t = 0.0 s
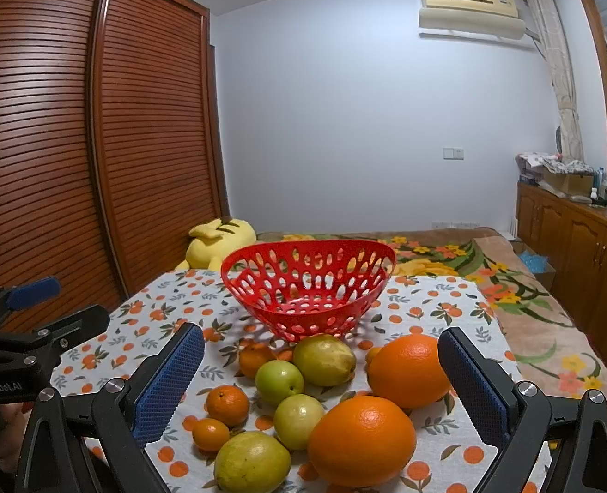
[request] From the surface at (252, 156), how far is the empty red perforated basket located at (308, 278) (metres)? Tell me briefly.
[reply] ~2.09 meters
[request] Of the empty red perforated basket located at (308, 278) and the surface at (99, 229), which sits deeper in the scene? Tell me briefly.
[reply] The more distant is the surface at (99, 229).
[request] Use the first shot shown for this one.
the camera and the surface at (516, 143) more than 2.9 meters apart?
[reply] Nope
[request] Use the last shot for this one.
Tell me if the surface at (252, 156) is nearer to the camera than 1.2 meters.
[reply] Nope
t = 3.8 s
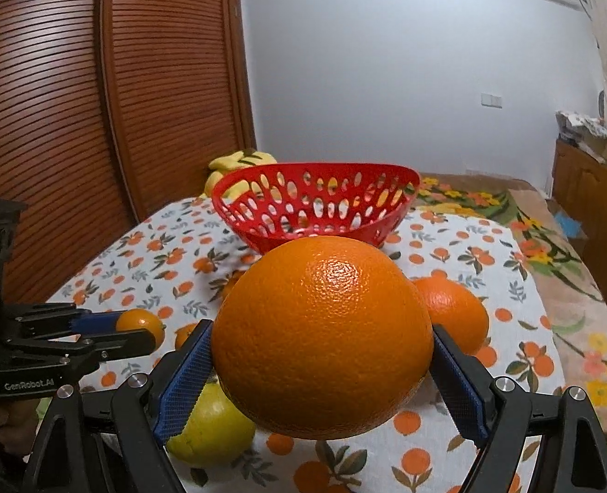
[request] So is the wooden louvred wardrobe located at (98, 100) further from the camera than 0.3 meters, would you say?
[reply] Yep
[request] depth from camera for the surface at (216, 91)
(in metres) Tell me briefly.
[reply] It's 1.15 meters away.
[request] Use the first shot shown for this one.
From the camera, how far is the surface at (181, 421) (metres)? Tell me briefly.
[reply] Roughly 0.25 meters.
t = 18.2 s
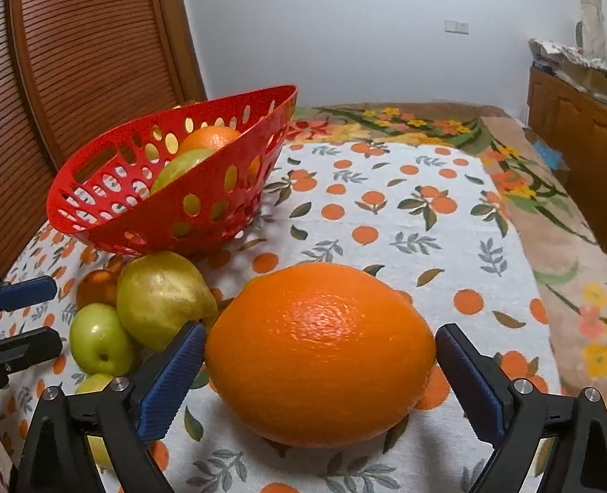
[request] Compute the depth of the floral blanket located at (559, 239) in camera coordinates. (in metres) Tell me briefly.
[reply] It's 0.48 meters away.
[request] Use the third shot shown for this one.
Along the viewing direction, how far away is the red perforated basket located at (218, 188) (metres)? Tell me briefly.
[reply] The depth is 0.15 meters.
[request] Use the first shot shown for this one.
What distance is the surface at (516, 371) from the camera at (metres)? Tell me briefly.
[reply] Roughly 0.25 meters.
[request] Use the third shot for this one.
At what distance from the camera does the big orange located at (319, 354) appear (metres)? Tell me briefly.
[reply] Estimated at 0.08 meters.
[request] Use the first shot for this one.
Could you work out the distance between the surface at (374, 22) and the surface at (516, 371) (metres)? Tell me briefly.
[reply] Best guess: 2.43 meters.
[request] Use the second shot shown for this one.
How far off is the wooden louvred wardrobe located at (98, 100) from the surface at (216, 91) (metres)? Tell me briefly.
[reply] I get 0.61 meters.
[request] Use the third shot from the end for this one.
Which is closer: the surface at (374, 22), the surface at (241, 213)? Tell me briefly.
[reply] The surface at (374, 22).
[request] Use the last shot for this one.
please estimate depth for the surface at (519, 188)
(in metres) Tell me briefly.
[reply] Its depth is about 0.64 meters.
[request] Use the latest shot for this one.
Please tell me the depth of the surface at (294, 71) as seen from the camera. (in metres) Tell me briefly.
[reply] 1.83 meters or so.
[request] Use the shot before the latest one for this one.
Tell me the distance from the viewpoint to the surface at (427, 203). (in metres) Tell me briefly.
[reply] I'd estimate 1.13 meters.
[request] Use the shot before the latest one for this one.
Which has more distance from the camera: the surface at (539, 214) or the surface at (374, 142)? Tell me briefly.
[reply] The surface at (374, 142) is the farther one.
